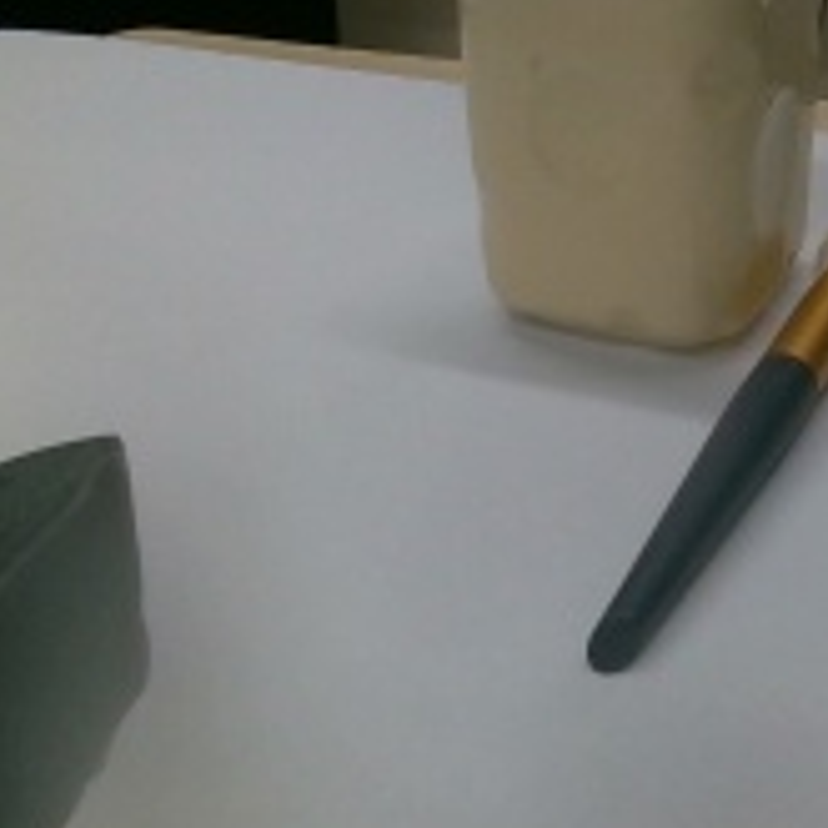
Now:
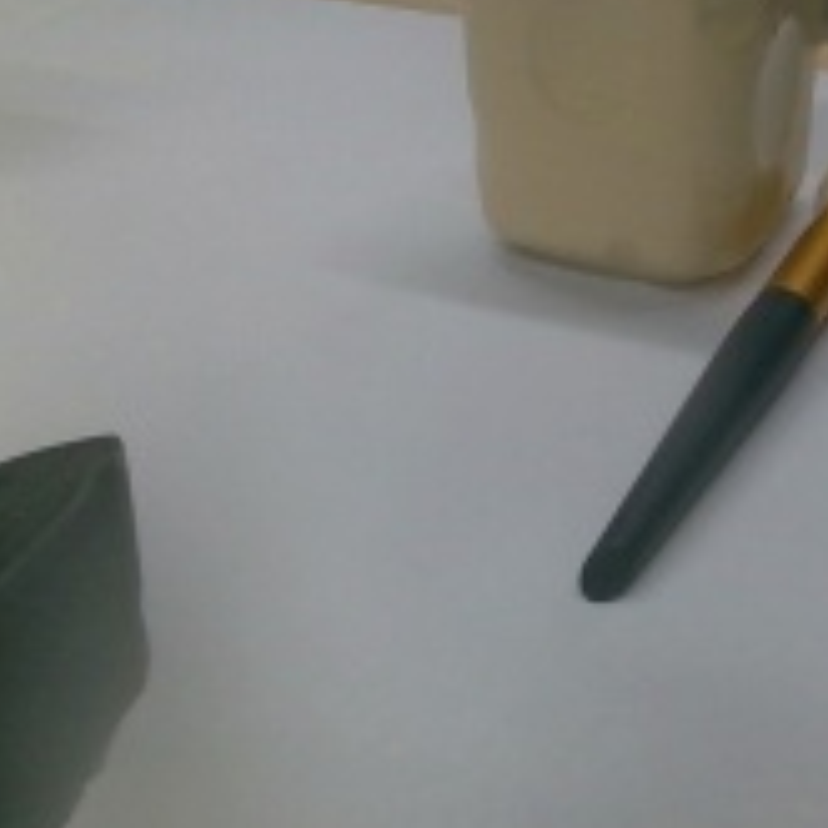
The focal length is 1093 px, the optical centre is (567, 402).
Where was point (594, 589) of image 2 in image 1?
[600, 661]
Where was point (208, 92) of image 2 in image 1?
[219, 164]
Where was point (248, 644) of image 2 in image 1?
[258, 722]
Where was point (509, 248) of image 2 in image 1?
[514, 316]
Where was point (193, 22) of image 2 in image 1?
[204, 94]
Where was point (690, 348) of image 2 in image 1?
[694, 414]
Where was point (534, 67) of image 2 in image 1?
[535, 142]
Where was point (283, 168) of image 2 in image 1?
[292, 238]
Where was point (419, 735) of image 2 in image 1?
[427, 813]
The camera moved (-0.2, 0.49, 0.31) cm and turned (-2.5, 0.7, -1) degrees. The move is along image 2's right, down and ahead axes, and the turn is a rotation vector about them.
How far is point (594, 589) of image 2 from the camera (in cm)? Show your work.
In image 1: (600, 661)
Lens distortion: small
Corrected for the turn = (600, 661) rotated by (2.5, -0.7, 1) degrees = (582, 611)
Shift in y = 611 - 589 = 22 px
Pixels from centre = 611 - 402 = 209 px
Depth = (focal length × move down - pixels from centre × move ahead) / shift = (1093 × 0.49 - 209 × 0.31) / 22 = (535.57 - 64.79) / 22 = 470.78 / 22 = 21.4 cm
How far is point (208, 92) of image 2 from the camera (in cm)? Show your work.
In image 1: (219, 164)
Lens distortion: small
Corrected for the turn = (219, 164) rotated by (2.5, -0.7, 1) degrees = (205, 106)
Shift in y = 106 - 92 = 14 px
Pixels from centre = 106 - 402 = -296 px
Depth = (focal length × move down - pixels from centre × move ahead) / shift = (1093 × 0.49 - (-296) × 0.31) / 14 = (535.57 - (-91.76)) / 14 = 627.33 / 14 = 44.8 cm
